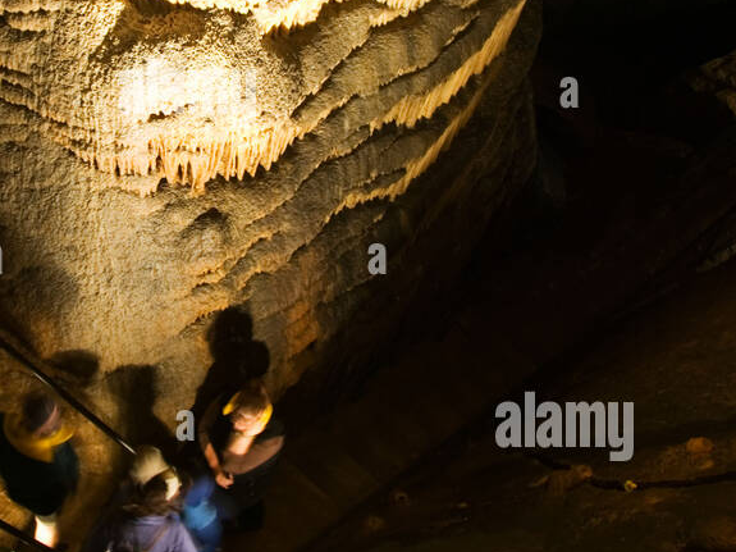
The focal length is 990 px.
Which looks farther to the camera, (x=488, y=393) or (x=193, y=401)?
(x=488, y=393)

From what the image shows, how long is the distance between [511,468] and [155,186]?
8.20 feet

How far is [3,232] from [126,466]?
4.75ft

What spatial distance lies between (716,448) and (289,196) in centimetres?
231

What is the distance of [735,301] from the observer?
21.6 feet

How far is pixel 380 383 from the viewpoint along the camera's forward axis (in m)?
7.15

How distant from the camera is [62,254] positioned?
4.88 m

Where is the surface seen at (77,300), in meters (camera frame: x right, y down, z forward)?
(-1.49, 0.13, 4.98)

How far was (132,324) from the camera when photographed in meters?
5.11

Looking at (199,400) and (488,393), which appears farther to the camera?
(488,393)

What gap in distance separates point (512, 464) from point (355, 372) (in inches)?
52.1

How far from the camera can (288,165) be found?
5.20 m

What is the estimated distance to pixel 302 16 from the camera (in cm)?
499

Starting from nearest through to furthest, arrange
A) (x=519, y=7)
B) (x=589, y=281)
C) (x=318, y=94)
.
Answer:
(x=318, y=94)
(x=519, y=7)
(x=589, y=281)

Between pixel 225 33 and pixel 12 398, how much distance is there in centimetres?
222

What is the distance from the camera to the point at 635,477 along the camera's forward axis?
503cm

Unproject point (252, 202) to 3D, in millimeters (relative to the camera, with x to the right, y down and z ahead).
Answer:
(-599, -378, 5133)

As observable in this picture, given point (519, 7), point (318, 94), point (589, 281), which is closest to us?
point (318, 94)

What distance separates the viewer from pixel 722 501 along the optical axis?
14.8ft

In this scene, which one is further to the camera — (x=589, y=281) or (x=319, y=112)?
(x=589, y=281)

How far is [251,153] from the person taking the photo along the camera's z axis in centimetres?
498

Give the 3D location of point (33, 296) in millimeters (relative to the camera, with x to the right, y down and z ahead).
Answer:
(-1728, 119, 4983)

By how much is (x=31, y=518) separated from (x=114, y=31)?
8.33 ft
